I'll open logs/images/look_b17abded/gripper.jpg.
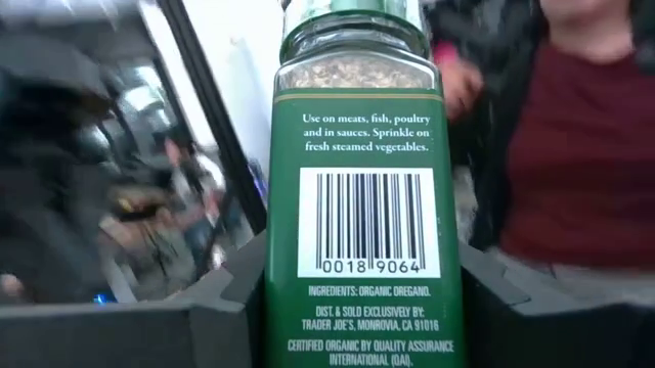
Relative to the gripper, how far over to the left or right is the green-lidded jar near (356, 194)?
Left 0.4 centimeters.

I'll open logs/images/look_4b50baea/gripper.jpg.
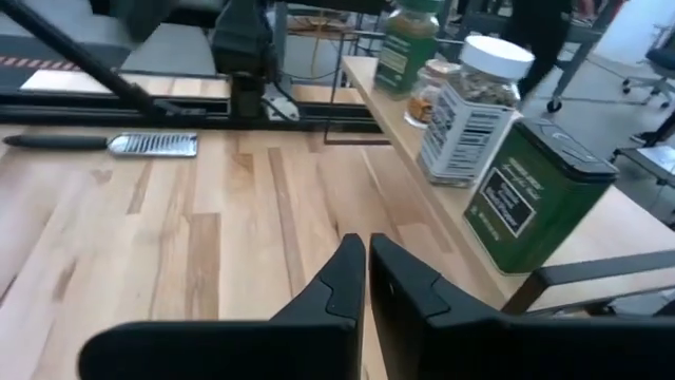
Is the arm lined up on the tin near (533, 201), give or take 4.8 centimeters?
No.

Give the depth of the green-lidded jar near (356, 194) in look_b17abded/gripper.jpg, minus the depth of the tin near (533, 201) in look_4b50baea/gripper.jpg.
-12.5 centimeters.

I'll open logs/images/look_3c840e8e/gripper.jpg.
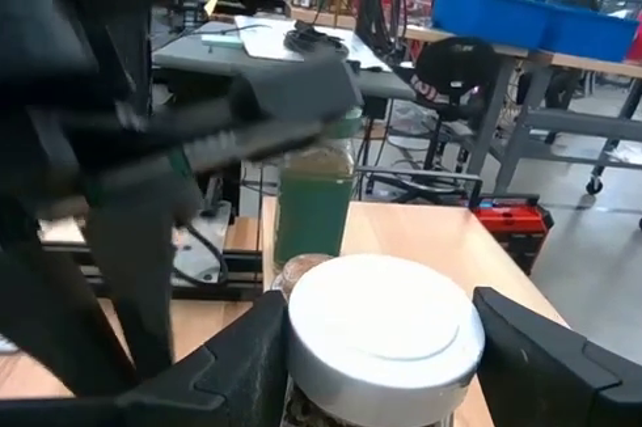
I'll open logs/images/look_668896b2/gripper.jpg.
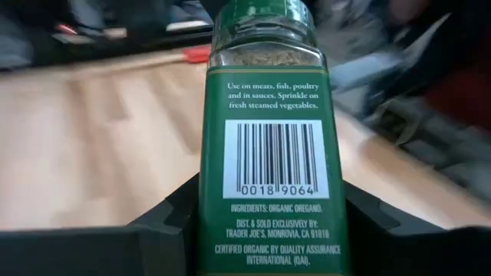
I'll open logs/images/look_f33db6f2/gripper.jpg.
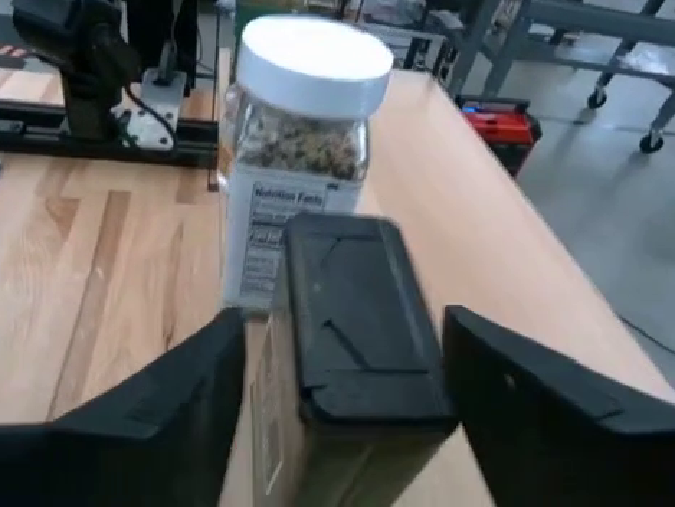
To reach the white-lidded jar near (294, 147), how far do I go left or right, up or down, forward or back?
Left 1.3 centimeters, up 3.5 centimeters, forward 4.4 centimeters.

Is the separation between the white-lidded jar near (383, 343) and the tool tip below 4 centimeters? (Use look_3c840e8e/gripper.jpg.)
Yes.

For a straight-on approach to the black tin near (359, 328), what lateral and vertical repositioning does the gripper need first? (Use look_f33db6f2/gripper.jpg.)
Right 0.0 centimeters, up 0.8 centimeters.

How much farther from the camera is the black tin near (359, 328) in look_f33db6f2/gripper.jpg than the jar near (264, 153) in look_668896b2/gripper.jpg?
2.1 centimeters.

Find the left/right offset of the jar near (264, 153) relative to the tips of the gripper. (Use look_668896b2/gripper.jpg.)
Left 0.5 centimeters.

